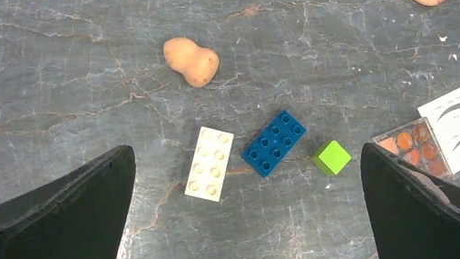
Give me the side offset to the blue brick at 275,142, measured from the fingertips. Measure in centimetres. Use signs: + is left.
-2.7
how far is the blue brick at 275,142 in front of gripper along the direction its pointing
Measure in centimetres.
13.6
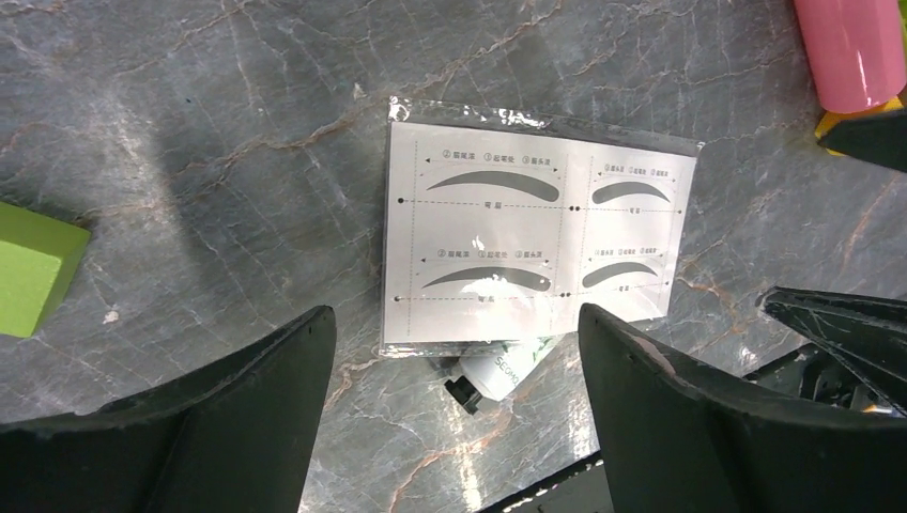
Give me the side offset to the pink bottle, measured from the fingertips. Measure in centimetres. Count left as positive.
-17.2
how far is the pink bottle in front of gripper along the direction its pointing
Measure in centimetres.
12.3
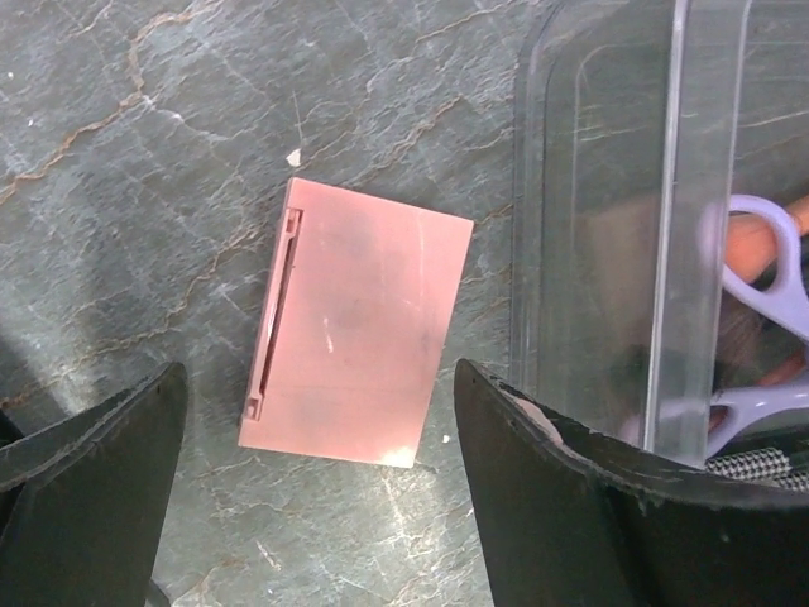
Give me the side offset to the pink rectangular compact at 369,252, measured from the fingertips. Measure in centimetres. Count left as positive.
-1.4
how far is the pink rectangular compact in front of gripper along the direction its pointing
Measure in centimetres.
2.2
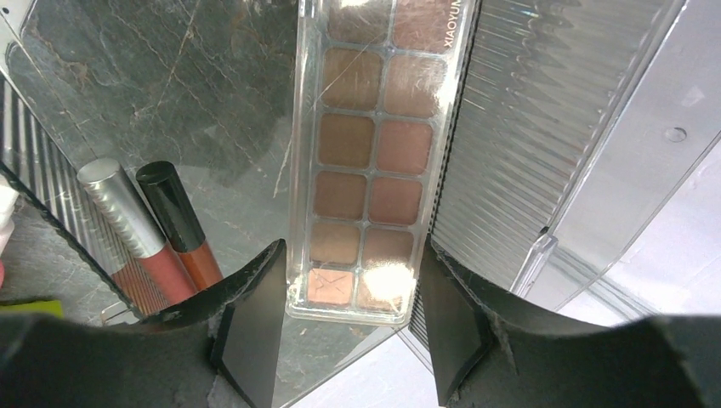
Give me the side offset to the black cap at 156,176, measured from the fingertips. Measure in centimetres. Use signs: + is left.
+7.1
how far is the black cap in front of gripper along the direction its pointing
Measure in centimetres.
1.0
